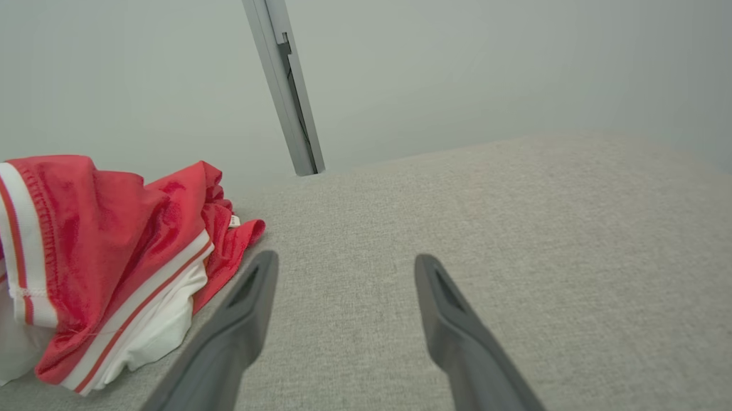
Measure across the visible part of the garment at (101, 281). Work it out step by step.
Actual span ≈ 12.7 cm
Edges: (96, 389), (107, 171)
Span in pixels = √((107 − 96)² + (389 − 171)²) = 218 px
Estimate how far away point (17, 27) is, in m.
0.574
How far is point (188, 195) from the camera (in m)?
0.262
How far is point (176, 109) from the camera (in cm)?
65.5
